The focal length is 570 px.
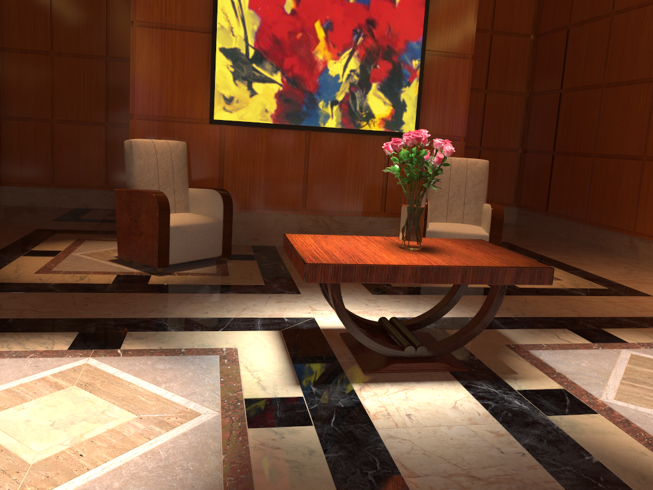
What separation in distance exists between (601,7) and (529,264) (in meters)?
5.32

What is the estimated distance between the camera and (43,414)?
2054 millimetres

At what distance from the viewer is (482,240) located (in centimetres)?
324

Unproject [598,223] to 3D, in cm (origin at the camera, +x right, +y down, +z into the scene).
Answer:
(317, 1, 658)

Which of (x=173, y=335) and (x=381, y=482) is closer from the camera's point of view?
(x=381, y=482)

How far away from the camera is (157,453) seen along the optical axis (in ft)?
6.08

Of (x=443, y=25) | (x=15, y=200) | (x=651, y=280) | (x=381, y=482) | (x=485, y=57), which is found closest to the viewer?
(x=381, y=482)

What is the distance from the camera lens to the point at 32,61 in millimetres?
6768

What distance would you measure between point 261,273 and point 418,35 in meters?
2.76

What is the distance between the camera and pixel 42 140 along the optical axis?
6.92 meters

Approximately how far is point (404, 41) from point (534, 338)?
3.21 meters

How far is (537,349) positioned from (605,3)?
17.0 feet

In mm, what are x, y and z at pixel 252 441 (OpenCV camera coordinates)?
(-258, 760, 1959)

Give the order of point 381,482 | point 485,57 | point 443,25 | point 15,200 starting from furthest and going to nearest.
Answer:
point 485,57 > point 15,200 > point 443,25 > point 381,482

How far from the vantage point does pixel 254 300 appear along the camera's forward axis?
363 centimetres

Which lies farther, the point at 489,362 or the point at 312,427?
the point at 489,362

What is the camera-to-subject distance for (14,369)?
2.41 metres

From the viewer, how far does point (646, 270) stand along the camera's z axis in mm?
5435

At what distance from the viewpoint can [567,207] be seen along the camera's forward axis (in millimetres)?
7118

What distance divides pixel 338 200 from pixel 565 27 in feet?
13.7

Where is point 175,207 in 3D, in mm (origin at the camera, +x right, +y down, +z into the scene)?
(-1247, -122, 4671)

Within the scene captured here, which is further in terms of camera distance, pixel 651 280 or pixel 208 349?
pixel 651 280

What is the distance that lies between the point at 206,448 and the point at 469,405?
109cm
